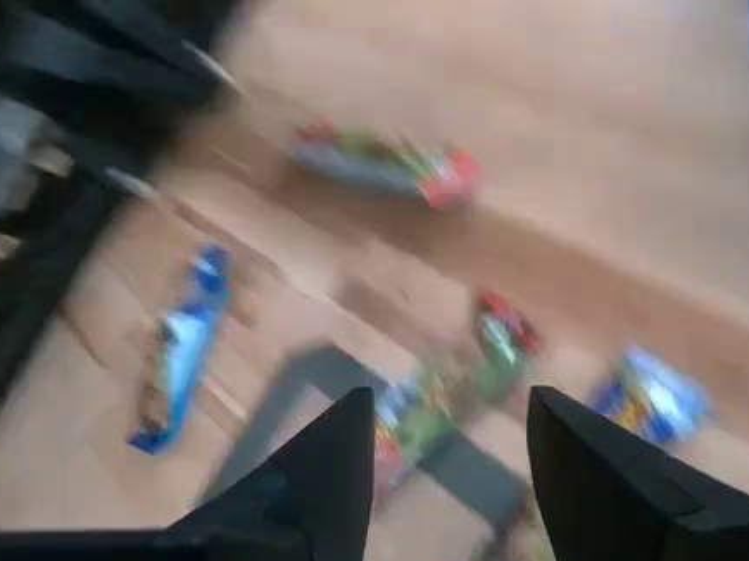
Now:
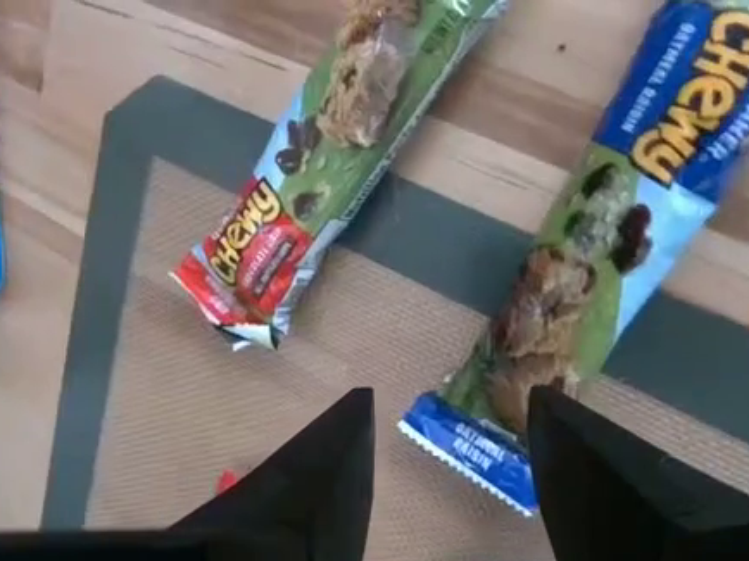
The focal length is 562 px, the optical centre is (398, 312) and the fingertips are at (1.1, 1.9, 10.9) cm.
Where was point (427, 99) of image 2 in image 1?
[487, 398]
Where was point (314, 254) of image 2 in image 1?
[401, 473]
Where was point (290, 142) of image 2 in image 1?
[405, 402]
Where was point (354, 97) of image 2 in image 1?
[447, 390]
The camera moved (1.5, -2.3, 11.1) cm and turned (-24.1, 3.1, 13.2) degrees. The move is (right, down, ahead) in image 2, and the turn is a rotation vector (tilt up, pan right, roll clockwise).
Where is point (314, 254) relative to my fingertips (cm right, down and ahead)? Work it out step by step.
Match in image 1: (401, 473)
Lens distortion: small
With the camera's turn undone = (401, 473) rotated by (24.1, -3.1, -13.2) degrees = (379, 233)
Shift in x = 379 − 314 = 65 px
Pixels from centre = 379 − 398 = -19 px
Depth = (focal length × move right − pixels from centre × move ahead) ÷ shift = (562 × 1.5 − (-19) × 11.1) ÷ 65 = (843 − (-210.9)) ÷ 65 = 1053.9 ÷ 65 = 16.2 cm
Right of the camera = (x − centre x) × depth ÷ focal length = (314 − 398) × 16.2 ÷ 562 = -2.4 cm
Down from the camera = (y − centre y) × depth ÷ focal length = (254 − 312) × 16.2 ÷ 562 = -1.7 cm
From the fingertips = (right, down, depth) − fingertips = (-2.4, -1.7, 16.2) − (1.1, 1.9, 10.9) = (-3.5, -3.6, 5.3) cm
Would the fingertips close on that exact spot? no
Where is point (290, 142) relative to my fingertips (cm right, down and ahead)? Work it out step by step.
Match in image 1: (405, 402)
Lens distortion: small
With the camera's turn undone = (405, 402) rotated by (24.1, -3.1, -13.2) degrees = (367, 163)
Shift in x = 367 − 290 = 77 px
Pixels from centre = 367 − 398 = -31 px
Depth = (focal length × move right − pixels from centre × move ahead) ÷ shift = (562 × 1.5 − (-31) × 11.1) ÷ 77 = (843 − (-344.1)) ÷ 77 = 1187.1 ÷ 77 = 15.4 cm
Right of the camera = (x − centre x) × depth ÷ focal length = (290 − 398) × 15.4 ÷ 562 = -3.0 cm
Down from the camera = (y − centre y) × depth ÷ focal length = (142 − 312) × 15.4 ÷ 562 = -4.7 cm
From the fingertips = (right, down, depth) − fingertips = (-3.0, -4.7, 15.4) − (1.1, 1.9, 10.9) = (-4.1, -6.6, 4.5) cm
Would the fingertips close on that exact spot? no
